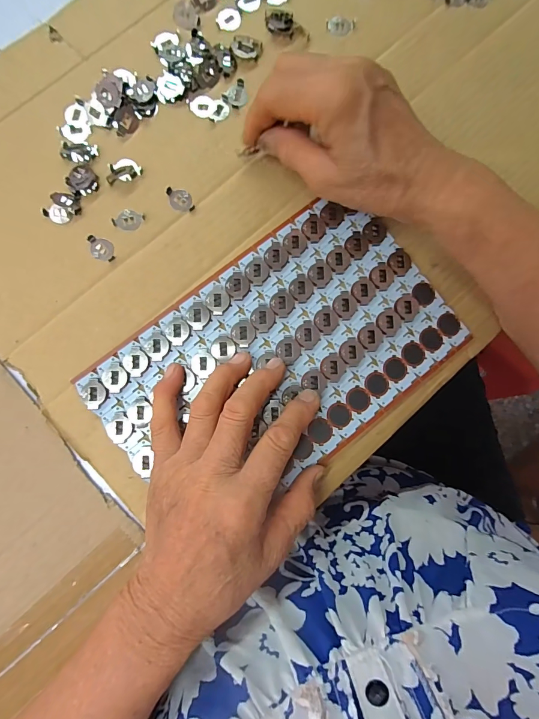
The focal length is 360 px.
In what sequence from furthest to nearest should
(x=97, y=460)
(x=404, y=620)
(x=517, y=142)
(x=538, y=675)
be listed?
1. (x=517, y=142)
2. (x=97, y=460)
3. (x=404, y=620)
4. (x=538, y=675)

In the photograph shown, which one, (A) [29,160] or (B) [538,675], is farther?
(A) [29,160]

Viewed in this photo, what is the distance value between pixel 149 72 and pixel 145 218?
4.49 inches

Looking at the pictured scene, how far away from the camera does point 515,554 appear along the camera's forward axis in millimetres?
250

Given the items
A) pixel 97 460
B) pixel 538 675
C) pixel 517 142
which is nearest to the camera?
pixel 538 675

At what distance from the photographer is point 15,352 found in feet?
0.84

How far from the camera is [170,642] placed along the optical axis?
20.0 cm

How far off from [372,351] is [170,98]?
24.7cm

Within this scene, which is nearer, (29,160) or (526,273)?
(526,273)

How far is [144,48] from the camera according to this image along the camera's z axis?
281 millimetres

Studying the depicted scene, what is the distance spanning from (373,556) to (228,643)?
0.11 meters

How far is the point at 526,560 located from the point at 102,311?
1.124 ft

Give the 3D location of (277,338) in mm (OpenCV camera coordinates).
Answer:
(6, -15, 266)

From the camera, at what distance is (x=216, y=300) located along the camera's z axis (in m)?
0.26

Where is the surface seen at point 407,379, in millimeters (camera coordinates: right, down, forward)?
(102, 15, 268)

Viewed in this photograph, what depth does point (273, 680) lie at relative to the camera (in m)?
0.21

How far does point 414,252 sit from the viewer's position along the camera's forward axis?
28.0 cm

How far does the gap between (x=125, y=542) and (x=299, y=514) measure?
123mm

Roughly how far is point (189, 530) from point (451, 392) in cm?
39.6

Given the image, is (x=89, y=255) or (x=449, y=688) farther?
(x=89, y=255)

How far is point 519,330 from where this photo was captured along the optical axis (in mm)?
257

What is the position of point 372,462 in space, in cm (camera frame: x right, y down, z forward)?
(11.5, 11.5, 40.4)

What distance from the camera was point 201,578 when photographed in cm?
20.3
